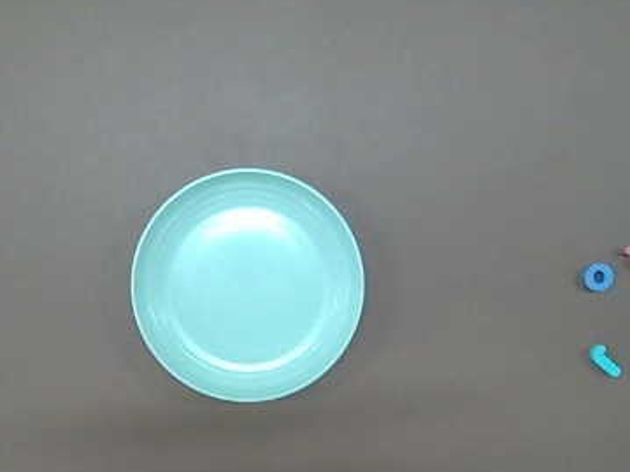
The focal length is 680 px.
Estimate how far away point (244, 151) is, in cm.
58.5
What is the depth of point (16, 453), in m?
0.621
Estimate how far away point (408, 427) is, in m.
0.617
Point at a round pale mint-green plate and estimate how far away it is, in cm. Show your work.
Location: (248, 267)
Endpoints: (132, 285), (364, 285)
Span in pixels = 364 - 132 = 232 px
Actual span ≈ 19.6 cm
Distance from the camera = focal length * actual span / span in pixels = 680 * 19.6 / 232 = 57.4 cm
